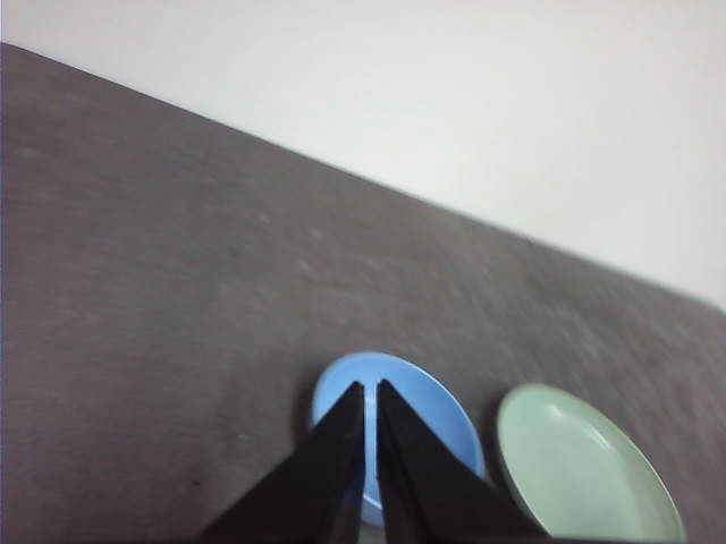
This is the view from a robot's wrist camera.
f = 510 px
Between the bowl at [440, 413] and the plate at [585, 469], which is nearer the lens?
The bowl is the nearer one.
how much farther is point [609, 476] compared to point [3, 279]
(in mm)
142 millimeters more distance.
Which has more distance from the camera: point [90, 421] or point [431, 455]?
Point [90, 421].
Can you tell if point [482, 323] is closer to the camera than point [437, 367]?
Nope.
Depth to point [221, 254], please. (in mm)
That's 504 millimeters.
